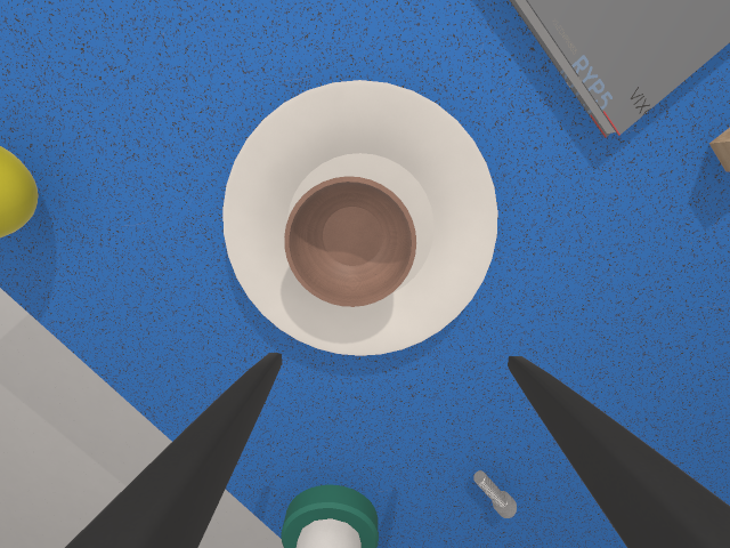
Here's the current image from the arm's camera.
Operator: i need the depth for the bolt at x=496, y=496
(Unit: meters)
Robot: 0.286 meters
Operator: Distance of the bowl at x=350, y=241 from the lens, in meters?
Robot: 0.229 meters
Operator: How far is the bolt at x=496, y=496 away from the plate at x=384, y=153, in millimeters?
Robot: 302 millimeters
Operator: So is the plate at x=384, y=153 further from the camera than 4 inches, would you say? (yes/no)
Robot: yes
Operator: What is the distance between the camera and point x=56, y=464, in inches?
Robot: 51.4 inches
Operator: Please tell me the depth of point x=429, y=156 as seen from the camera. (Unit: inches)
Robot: 8.3 inches
